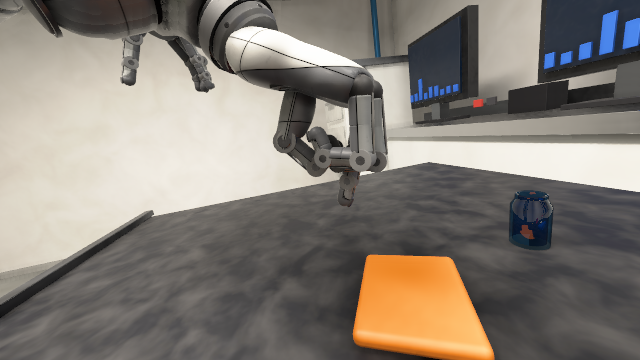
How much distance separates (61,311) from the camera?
0.871ft

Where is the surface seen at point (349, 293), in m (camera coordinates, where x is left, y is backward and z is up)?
(-0.029, -0.225, -0.112)

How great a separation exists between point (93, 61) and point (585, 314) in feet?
11.21

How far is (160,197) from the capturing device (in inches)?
101.23

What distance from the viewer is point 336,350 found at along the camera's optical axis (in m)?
0.17

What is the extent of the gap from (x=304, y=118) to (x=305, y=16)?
298.7 cm

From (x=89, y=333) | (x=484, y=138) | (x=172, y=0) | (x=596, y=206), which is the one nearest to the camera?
(x=172, y=0)

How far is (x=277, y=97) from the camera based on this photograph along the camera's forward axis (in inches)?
104.94

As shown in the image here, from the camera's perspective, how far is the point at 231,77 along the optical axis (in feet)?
8.27

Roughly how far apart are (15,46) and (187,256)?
338.7 cm

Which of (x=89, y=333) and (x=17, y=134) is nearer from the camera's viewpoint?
(x=89, y=333)

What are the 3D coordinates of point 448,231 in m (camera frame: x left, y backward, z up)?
(-0.177, -0.313, -0.071)

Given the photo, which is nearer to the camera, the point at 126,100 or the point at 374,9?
the point at 126,100

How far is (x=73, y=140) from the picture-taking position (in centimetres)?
230.1

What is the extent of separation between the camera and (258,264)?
302 mm

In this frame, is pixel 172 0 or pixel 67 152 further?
pixel 67 152

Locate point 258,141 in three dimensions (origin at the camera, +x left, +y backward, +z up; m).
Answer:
(0.732, -2.703, 0.458)

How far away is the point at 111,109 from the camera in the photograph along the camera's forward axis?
2.33 metres

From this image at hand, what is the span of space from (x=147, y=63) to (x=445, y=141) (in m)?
2.86

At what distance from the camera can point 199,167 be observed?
2.61 meters

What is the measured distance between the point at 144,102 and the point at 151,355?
2.93 metres

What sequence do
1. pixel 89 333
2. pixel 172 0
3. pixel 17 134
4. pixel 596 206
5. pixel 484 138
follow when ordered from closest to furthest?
pixel 172 0 → pixel 89 333 → pixel 596 206 → pixel 484 138 → pixel 17 134

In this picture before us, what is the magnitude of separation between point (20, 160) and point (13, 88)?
67.8 cm
